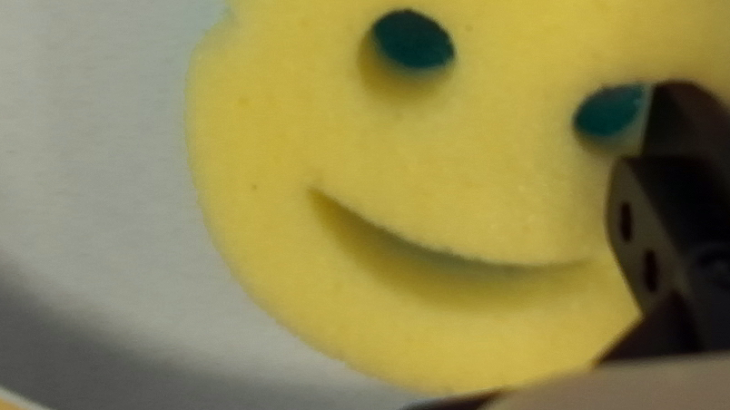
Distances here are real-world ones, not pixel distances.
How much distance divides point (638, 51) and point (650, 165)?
0.019m

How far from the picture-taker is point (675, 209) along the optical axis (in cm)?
13.3

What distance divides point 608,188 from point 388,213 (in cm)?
3.7

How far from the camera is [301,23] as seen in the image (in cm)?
15.4

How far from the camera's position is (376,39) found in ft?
0.538

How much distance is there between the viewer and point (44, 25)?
182 millimetres

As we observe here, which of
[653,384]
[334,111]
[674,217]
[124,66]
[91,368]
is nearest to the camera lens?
[653,384]

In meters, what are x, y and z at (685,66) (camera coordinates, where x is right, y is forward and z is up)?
(0.049, 0.149, 0.021)

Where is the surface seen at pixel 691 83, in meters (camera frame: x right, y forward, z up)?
(0.049, 0.147, 0.018)

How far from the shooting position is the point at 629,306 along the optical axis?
17.0 centimetres

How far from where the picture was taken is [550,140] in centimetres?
15.7

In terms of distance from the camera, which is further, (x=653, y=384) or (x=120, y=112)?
(x=120, y=112)

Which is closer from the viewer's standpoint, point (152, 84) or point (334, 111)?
point (334, 111)

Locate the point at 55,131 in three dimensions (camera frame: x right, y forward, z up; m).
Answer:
(-0.064, 0.195, 0.015)

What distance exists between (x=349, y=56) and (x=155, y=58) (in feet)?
0.168

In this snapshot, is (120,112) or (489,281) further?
(120,112)

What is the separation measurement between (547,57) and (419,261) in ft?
0.145

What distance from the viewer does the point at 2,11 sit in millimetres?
180

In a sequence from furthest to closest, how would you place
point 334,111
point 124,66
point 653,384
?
point 124,66 > point 334,111 > point 653,384

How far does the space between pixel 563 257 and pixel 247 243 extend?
0.055 m

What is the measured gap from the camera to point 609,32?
0.487 feet

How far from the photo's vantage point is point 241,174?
0.166m

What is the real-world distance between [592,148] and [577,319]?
32 millimetres
